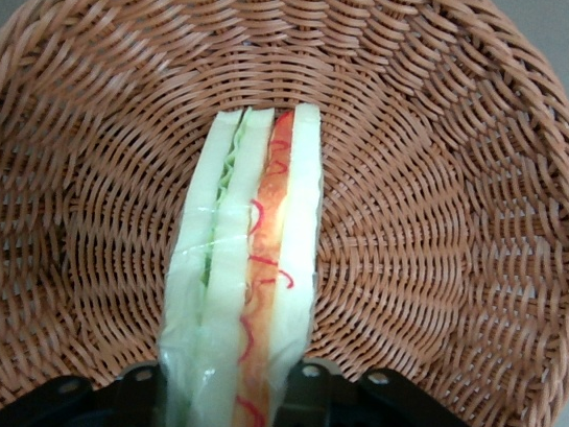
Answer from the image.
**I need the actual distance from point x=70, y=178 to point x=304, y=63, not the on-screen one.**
I get 13.1 centimeters.

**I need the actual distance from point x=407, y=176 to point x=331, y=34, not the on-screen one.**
I get 8.0 centimeters.

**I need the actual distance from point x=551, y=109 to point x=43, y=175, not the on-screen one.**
I get 23.4 centimeters.

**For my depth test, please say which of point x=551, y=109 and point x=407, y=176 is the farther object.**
It would be point x=407, y=176.

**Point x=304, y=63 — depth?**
Estimated at 20.2 centimeters.

